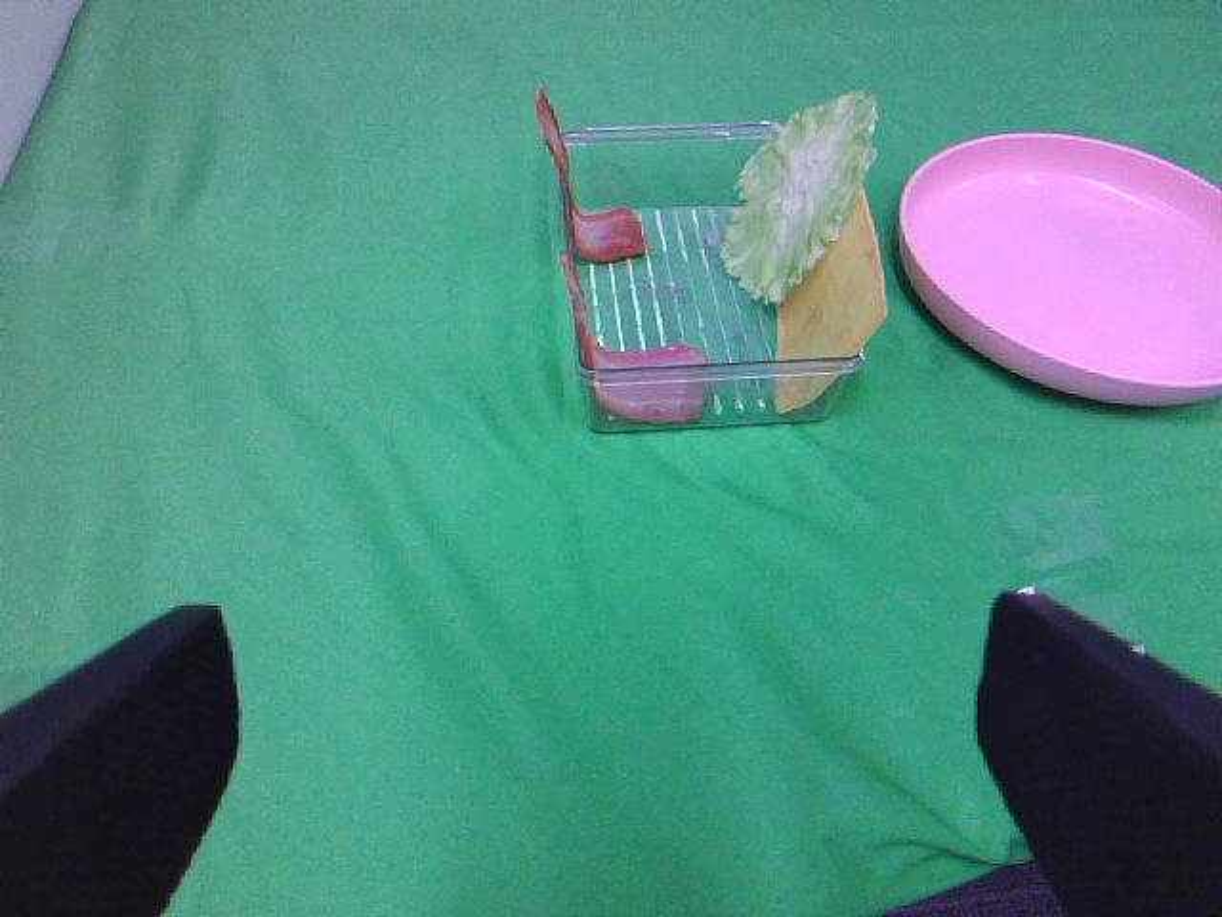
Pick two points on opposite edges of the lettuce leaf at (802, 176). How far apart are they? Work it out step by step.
Actual size ~ 11.3 cm
Endpoints: (749, 292), (840, 96)
Apparent size = sqrt((840 - 749)**2 + (292 - 96)**2) = 216 px
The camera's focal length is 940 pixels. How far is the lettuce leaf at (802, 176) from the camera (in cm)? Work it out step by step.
Depth = focal length * actual size / apparent size = 940 * 11.3 / 216 = 49.2 cm
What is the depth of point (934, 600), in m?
0.41
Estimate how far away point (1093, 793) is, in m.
0.10
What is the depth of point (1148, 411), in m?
0.48
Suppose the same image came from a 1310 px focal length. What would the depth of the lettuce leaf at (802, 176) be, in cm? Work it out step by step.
Depth = focal length * actual size / apparent size = 1310 * 11.3 / 216 = 68.5 cm
